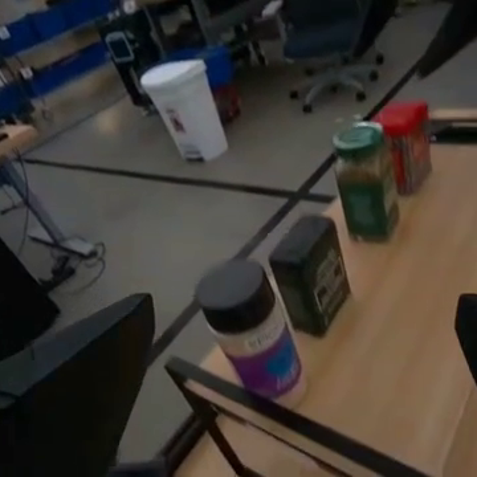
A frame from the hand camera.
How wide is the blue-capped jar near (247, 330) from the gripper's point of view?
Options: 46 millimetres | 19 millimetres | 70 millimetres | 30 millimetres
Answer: 46 millimetres
